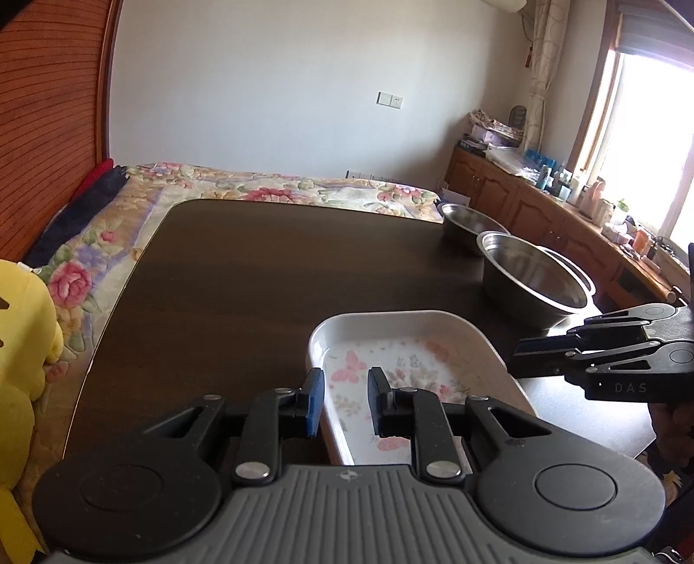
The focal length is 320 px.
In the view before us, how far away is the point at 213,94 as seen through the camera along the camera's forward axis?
156.2 centimetres

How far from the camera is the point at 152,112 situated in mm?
1499

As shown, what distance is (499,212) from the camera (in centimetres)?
177.1

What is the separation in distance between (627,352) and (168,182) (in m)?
1.334

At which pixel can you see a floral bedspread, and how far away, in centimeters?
(260,187), 120.9 centimeters

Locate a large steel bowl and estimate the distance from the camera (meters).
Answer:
(538,278), 0.408 meters

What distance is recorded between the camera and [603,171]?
1.433 metres

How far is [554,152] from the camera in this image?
1.681 meters

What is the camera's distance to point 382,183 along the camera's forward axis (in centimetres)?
145.6

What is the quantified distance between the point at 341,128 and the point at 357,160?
0.264m

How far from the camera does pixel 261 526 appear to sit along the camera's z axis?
0.044 m

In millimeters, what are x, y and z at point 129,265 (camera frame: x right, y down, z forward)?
(-533, -88, 643)

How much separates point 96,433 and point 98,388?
3.7 cm

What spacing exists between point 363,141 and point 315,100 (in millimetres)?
441

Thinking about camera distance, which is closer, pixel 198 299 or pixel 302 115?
pixel 198 299

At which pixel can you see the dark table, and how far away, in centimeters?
[260,269], 33.0 centimeters

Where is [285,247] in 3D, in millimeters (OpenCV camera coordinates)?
(-78, -63, 372)

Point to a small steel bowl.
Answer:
(469,219)

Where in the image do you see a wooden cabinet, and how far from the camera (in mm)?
(564, 204), 1433 mm

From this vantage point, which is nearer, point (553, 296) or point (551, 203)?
point (553, 296)

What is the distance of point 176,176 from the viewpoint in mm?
1093

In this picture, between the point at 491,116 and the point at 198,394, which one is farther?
the point at 491,116

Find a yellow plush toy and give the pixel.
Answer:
(22, 347)
